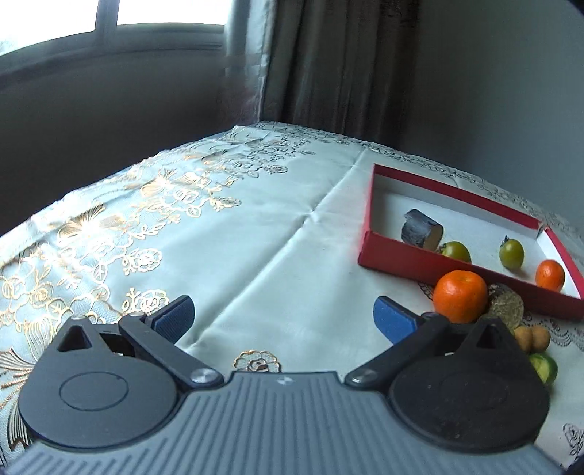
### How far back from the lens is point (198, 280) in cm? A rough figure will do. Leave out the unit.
19

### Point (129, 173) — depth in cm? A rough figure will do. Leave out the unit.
34

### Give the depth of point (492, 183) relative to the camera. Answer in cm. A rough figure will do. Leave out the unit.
95

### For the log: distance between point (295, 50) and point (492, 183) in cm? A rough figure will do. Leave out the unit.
100

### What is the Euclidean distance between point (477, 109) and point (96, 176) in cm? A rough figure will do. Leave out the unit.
148

